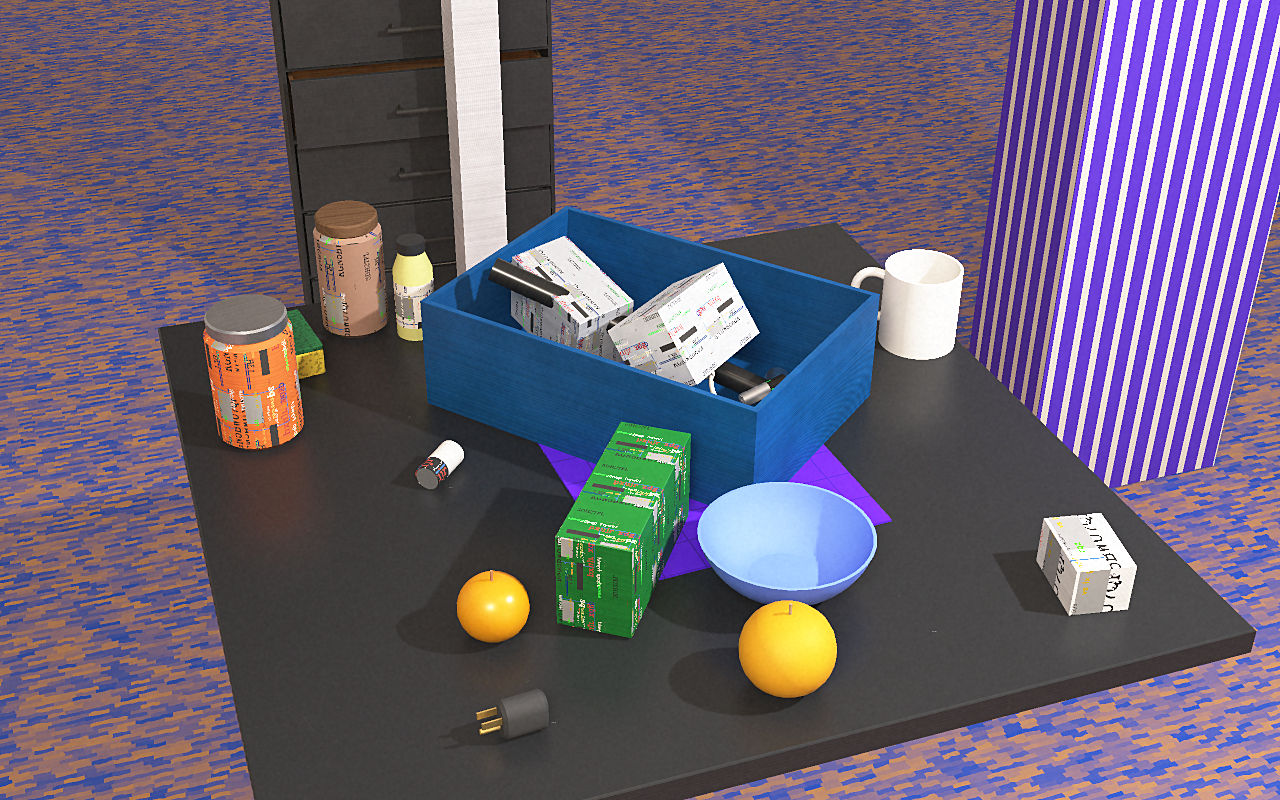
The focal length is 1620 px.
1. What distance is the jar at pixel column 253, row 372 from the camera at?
1.55 metres
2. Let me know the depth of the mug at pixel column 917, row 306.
1.73 metres
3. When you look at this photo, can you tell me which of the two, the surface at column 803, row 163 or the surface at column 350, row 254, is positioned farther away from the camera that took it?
the surface at column 803, row 163
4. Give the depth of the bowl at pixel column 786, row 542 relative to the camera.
1.47 metres
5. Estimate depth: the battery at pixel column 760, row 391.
1.59 metres
